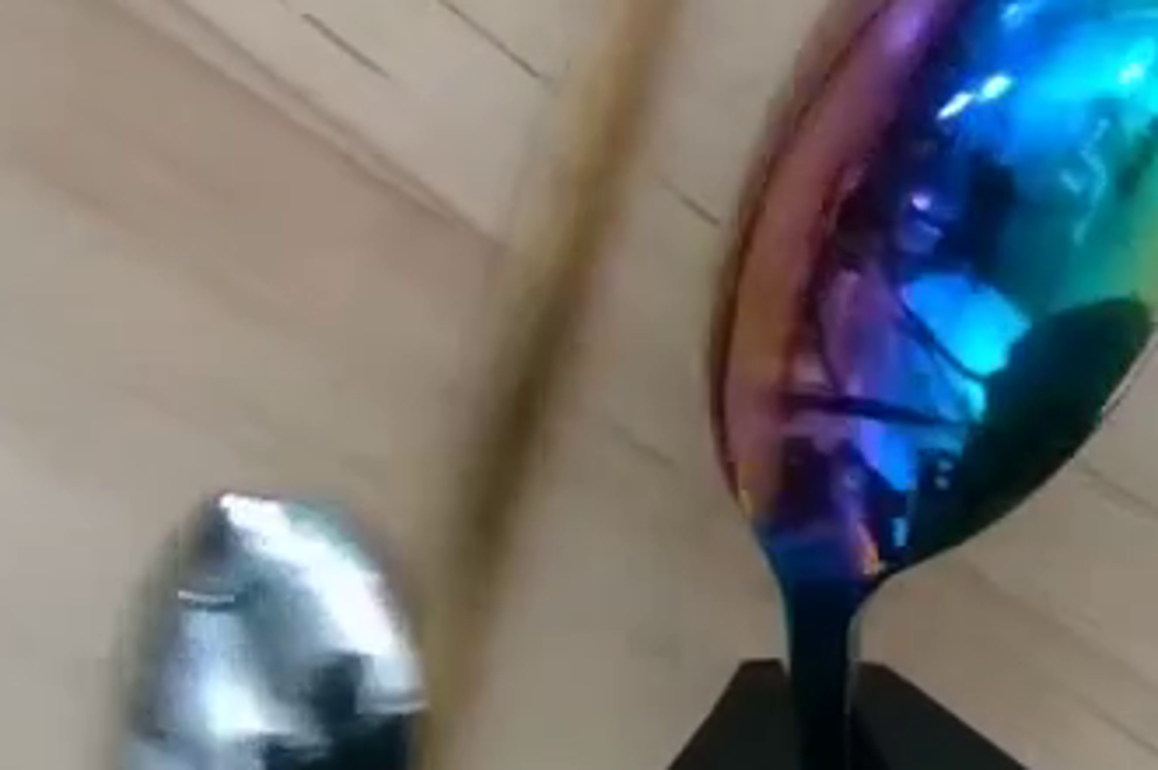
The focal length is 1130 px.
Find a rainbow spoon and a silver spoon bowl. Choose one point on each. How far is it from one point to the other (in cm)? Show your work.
Rainbow spoon: pixel (1005, 190), depth: about 9.7 cm
Silver spoon bowl: pixel (274, 715), depth: about 12.7 cm
Offset across the image: about 9.0 cm
Depth offset = 12.7 - 9.7 = 3.0 cm
Total distance = sqrt(offset across the image^2 + depth offset^2) = sqrt(9.0^2 + 3.0^2) = 9.5 cm
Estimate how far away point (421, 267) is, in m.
0.119
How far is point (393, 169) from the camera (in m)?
0.117
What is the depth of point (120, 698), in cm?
12.9
